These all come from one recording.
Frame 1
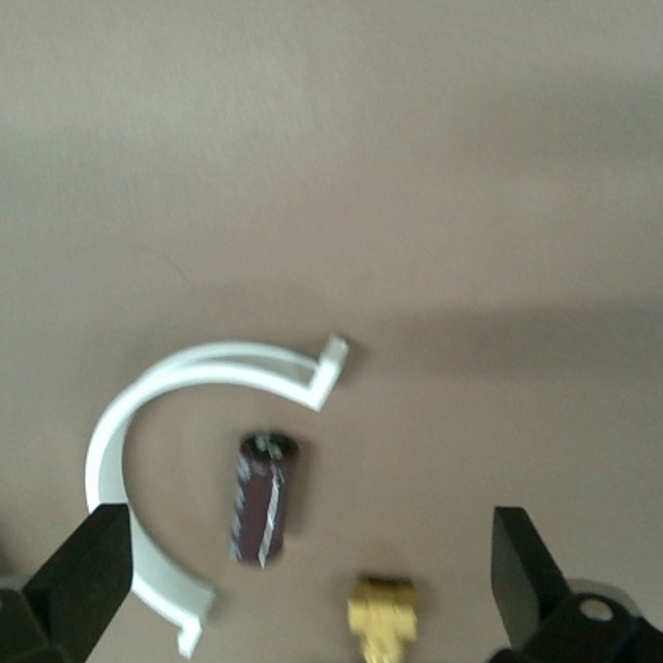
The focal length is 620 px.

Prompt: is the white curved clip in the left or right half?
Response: Left

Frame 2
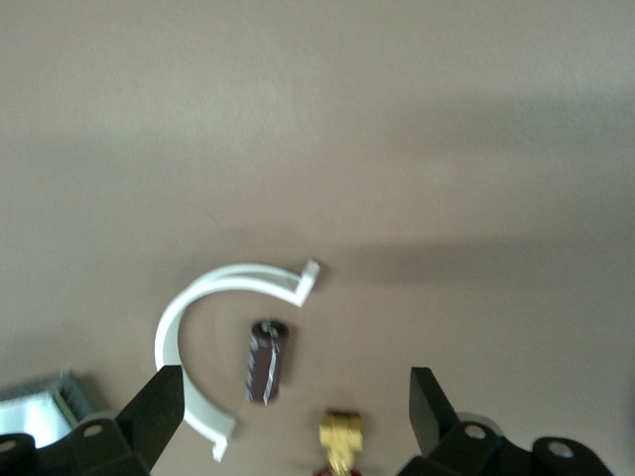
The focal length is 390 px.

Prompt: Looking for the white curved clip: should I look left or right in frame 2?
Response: Left

